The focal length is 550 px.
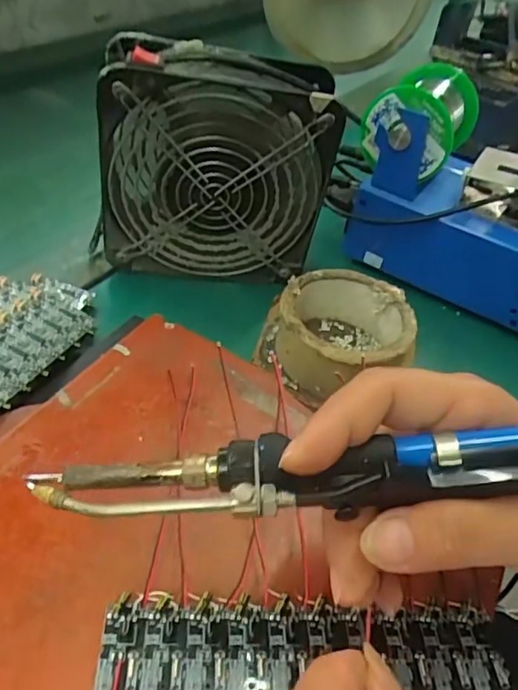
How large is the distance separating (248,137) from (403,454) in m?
0.23

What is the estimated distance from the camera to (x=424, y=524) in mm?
175

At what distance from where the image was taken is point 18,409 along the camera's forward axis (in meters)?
0.29

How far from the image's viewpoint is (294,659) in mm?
209

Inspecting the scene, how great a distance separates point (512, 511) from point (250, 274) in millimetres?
286

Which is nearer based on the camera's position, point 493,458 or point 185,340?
point 493,458

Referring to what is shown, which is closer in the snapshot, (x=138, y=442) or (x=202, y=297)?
(x=138, y=442)

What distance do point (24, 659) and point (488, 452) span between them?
0.593ft

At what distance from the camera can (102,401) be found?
0.29 m

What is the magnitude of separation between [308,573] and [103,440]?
11.6cm

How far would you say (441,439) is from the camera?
0.617ft

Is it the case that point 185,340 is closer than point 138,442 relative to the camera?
No

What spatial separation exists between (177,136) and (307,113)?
8.0cm

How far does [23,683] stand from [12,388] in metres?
0.14

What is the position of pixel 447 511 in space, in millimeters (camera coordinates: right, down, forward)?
(60, 53, 176)

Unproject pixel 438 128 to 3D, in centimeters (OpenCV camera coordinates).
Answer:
(12.6, -15.2, 38.5)

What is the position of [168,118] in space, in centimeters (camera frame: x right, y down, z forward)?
(-5.4, -13.5, 32.7)

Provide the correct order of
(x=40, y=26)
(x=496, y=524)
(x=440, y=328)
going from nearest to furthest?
(x=496, y=524), (x=440, y=328), (x=40, y=26)

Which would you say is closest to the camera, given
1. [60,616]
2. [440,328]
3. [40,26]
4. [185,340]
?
[60,616]

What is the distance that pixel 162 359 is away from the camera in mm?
310

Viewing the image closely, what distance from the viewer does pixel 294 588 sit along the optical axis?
0.23 m

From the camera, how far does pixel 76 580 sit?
22.0 centimetres

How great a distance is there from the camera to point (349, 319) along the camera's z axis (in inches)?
16.04
